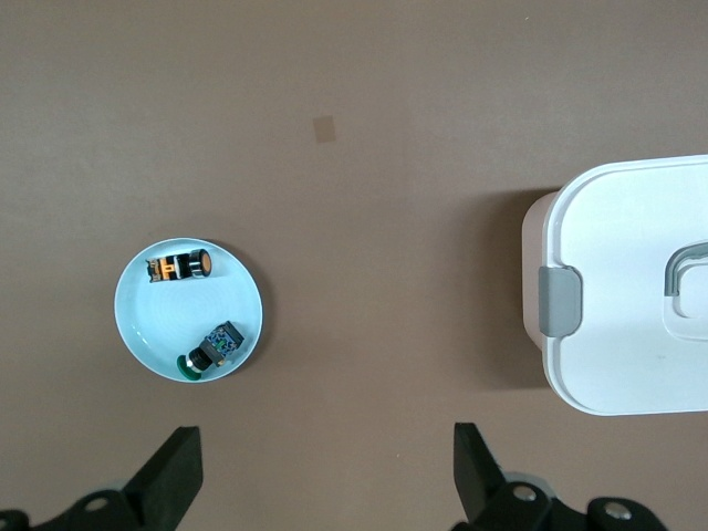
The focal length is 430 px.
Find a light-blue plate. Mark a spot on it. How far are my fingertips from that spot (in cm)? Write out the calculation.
Where the fingertips would meet: at (330, 432), depth ≈ 16.4 cm
Light-blue plate: at (163, 318), depth ≈ 54.9 cm
Forward = object depth − fingertip depth = 54.9 − 16.4 = 38.5 cm
Right of the fingertips ≈ -23.9 cm
Down from the fingertips ≈ -0.1 cm
Total distance = √(forward² + right² + down²) = √(38.5² + (-23.9)² + (-0.1)²) = 45.3 cm
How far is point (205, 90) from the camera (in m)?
0.50
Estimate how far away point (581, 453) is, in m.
0.57
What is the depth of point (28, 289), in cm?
54.8
